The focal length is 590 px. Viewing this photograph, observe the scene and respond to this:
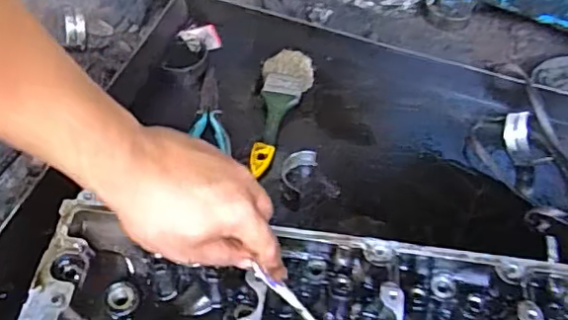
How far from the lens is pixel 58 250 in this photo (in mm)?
474

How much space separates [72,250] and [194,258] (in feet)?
0.449

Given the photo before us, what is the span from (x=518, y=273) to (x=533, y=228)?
19.4 centimetres

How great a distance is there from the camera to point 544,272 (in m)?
0.462

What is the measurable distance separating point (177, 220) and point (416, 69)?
47.6cm

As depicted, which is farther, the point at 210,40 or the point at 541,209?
the point at 210,40

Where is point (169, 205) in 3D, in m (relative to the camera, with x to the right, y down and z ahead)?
(-0.071, 0.029, 0.367)

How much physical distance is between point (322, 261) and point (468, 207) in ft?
0.782

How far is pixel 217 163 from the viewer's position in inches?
15.49

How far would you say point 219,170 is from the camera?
1.279 feet

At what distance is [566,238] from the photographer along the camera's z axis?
0.631 m

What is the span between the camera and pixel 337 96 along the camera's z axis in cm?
76.6

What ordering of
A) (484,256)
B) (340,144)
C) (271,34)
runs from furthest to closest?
1. (271,34)
2. (340,144)
3. (484,256)

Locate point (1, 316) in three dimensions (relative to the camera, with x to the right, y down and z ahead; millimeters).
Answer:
(-279, 155, 586)

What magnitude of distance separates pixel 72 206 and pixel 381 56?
0.441 metres

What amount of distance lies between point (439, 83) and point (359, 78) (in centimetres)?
10.4

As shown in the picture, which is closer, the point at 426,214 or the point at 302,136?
the point at 426,214

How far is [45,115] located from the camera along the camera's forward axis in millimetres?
328

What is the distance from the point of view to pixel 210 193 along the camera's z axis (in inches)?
14.86

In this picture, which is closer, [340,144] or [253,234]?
[253,234]

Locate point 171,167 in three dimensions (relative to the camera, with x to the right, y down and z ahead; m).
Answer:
(-0.071, 0.005, 0.375)

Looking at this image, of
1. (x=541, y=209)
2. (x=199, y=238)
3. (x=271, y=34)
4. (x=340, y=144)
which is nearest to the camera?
(x=199, y=238)

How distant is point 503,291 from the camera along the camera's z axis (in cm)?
48.1
